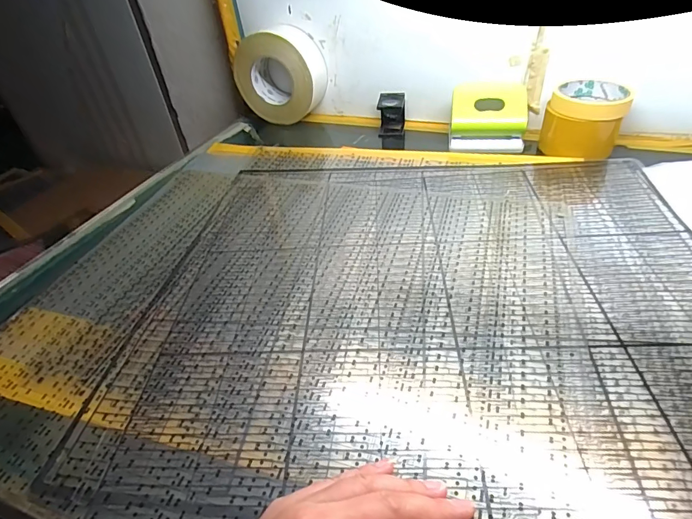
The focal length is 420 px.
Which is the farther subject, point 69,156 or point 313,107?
point 69,156

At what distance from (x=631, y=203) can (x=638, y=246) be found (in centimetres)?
8.0

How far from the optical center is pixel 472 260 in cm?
40.2

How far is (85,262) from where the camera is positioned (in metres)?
0.460

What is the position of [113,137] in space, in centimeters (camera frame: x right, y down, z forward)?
(-63.9, -33.6, 114.2)

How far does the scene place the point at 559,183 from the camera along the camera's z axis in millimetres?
495

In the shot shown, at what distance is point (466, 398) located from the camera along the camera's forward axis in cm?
28.9

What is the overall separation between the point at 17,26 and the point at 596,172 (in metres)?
1.334

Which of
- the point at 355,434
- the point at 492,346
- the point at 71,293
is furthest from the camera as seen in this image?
the point at 71,293

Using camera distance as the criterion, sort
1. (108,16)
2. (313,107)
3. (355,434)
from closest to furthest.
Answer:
(355,434) < (313,107) < (108,16)

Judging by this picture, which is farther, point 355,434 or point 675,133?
point 675,133

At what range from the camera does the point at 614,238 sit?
41.1cm

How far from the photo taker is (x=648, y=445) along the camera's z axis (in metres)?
0.257

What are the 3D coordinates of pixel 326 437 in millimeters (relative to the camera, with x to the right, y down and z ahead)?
(-13, 120, 279)

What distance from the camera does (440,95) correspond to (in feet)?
2.123

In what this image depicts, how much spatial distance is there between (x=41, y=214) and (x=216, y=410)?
1.002 meters

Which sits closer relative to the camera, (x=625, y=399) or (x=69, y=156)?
(x=625, y=399)

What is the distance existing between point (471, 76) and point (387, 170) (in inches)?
8.13

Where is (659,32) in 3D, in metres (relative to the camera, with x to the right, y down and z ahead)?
(0.417, -0.303, 0.553)

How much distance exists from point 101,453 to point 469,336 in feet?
0.923

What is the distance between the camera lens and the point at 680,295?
348 millimetres

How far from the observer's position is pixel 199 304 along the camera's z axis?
39.0 centimetres

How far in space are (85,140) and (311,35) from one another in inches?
34.54
